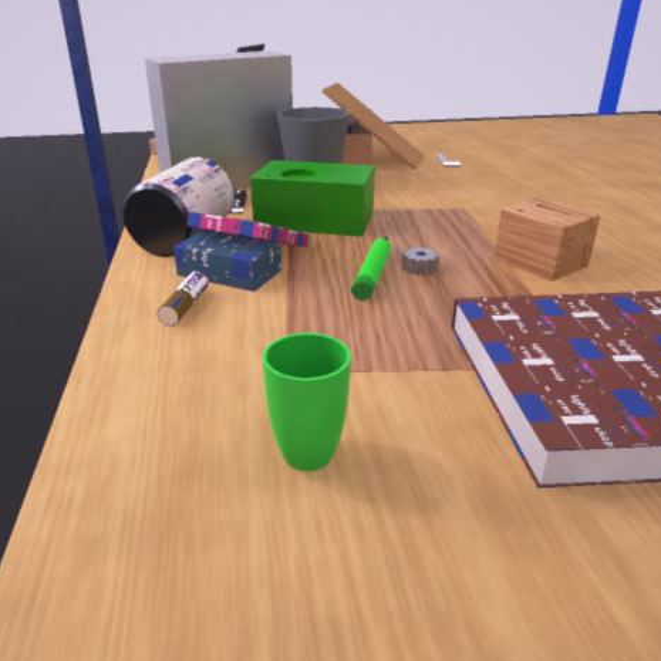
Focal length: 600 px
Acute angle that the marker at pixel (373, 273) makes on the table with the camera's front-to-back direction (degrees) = 14
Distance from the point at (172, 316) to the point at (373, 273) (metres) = 0.172
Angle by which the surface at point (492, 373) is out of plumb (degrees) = 2
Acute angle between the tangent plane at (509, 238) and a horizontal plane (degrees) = 90
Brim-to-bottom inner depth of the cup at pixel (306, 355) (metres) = 0.059
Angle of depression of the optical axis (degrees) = 30
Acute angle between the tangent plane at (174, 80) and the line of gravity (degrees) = 0
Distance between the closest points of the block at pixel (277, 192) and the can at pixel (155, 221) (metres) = 0.021
